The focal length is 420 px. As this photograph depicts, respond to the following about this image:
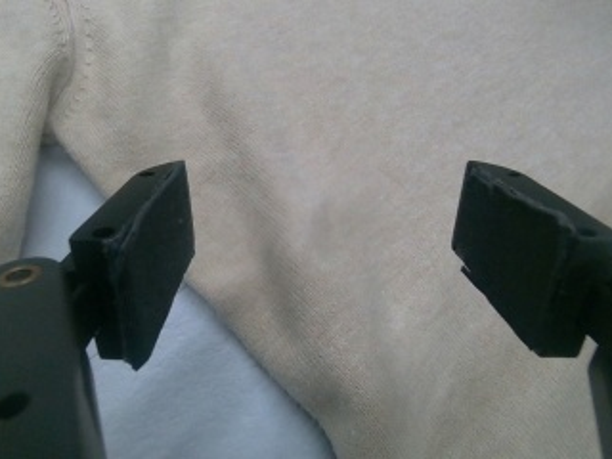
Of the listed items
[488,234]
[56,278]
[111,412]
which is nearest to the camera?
[56,278]

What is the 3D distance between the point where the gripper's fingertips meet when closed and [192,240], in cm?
3.7

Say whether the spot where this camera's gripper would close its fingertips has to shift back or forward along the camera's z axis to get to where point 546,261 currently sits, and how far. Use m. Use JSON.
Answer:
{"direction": "back", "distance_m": 0.025}

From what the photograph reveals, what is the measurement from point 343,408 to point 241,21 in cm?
17.9

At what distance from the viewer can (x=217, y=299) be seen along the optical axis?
0.139 meters

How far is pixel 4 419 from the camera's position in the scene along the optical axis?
50 millimetres

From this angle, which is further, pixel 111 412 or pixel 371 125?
pixel 371 125

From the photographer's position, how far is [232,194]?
6.18 inches

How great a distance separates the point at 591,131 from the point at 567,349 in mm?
155

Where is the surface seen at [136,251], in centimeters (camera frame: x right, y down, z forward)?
(-3.3, 0.4, 7.9)

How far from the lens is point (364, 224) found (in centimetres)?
15.7

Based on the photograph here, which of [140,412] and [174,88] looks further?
[174,88]

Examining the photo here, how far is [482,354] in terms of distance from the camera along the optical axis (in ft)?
0.465

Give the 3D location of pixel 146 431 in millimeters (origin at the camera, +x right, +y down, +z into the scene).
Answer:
(-48, 60, 122)

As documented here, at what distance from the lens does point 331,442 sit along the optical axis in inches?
4.90

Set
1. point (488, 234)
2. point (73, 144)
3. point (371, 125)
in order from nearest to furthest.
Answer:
point (488, 234)
point (73, 144)
point (371, 125)

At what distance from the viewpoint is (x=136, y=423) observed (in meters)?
0.122

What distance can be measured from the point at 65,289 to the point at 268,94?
13.4 cm

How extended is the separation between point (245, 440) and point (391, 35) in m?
0.195

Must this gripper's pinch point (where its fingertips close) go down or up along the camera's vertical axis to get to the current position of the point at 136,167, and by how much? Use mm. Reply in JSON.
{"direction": "up", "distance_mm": 20}

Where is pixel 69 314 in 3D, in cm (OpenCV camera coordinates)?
(-3.8, 1.4, 6.5)

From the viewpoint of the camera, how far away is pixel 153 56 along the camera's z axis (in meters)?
0.186

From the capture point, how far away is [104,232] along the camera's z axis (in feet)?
0.254

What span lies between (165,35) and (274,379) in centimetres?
16.2

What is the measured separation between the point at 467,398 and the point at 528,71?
0.546 feet

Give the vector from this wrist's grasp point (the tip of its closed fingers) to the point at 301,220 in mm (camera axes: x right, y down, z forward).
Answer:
(-4, 1, 42)

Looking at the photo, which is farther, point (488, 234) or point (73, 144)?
point (73, 144)
